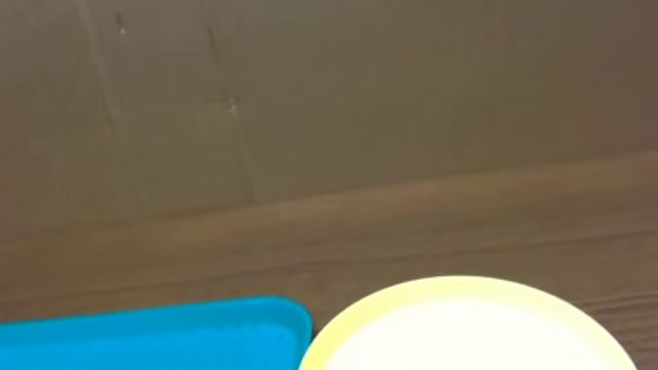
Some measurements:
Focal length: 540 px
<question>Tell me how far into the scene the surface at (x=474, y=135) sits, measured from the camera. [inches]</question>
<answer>Around 23.8 inches</answer>
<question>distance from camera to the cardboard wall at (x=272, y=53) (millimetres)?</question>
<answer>Around 588 millimetres</answer>
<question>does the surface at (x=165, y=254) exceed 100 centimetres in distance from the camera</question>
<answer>No</answer>
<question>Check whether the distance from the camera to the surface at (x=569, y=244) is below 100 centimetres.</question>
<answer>Yes</answer>
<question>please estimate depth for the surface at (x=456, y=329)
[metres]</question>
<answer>Around 0.352 metres</answer>
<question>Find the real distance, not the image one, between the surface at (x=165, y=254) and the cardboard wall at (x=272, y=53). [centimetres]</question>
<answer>Around 24.8 centimetres</answer>
